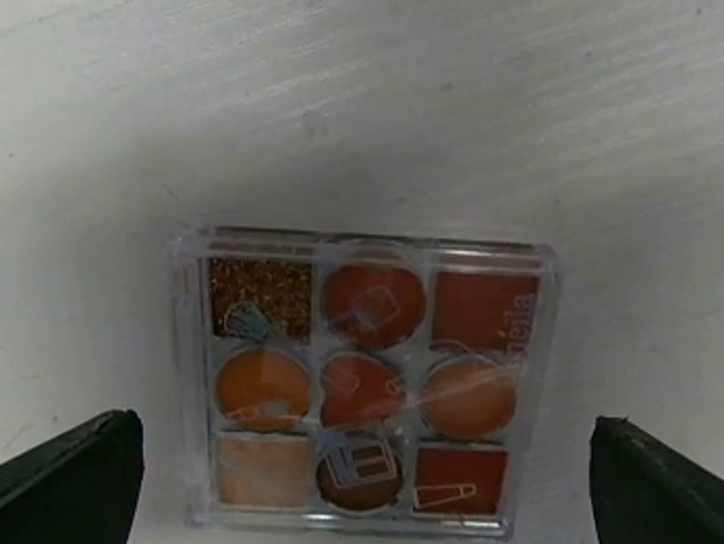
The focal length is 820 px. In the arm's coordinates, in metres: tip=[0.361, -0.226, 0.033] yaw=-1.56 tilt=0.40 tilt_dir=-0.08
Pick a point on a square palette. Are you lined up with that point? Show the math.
Square palette: at (362, 372)
Going straight down, the gripper lands at: (362, 390)
Gap right in the image: about 0.000 m
Gap up in the image: about 0.004 m
Image right, in the arm's axes = (cos(yaw), sin(yaw)) = (cos(-1.56), sin(-1.56)) = (0.011, -1.000)
Image up, in the arm's axes = (-sin(yaw), cos(yaw)) = (1.000, 0.011)
Move = gap right * image right + gap up * image up = 0.000 * (0.011, -1.000) + 0.004 * (1.000, 0.011) = (0.004, 0.000) m
Target = tip + move = (0.361, -0.226) + (0.004, 0.000) = (0.365, -0.226) m
Length of the move = sqrt(0.004^2 + 0.000^2) = 0.004 m
Lined up (within 0.02 m)? 0.004 < 0.02, so yes
